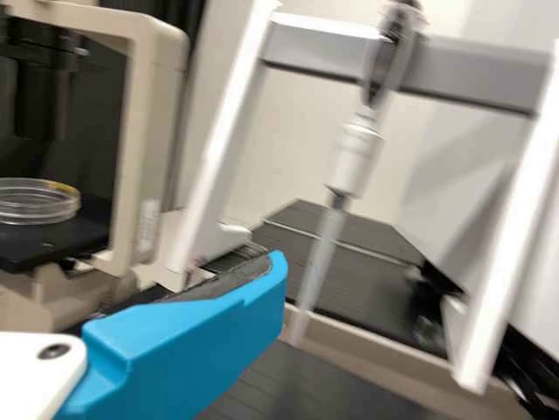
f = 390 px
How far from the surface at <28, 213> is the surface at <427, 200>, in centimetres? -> 47.7 centimetres
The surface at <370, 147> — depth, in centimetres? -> 32.0 centimetres
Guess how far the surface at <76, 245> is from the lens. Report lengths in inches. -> 15.0 inches
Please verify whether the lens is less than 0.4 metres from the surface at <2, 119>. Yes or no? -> no
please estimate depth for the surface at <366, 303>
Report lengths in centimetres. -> 43.2 centimetres
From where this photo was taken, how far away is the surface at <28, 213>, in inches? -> 16.1 inches
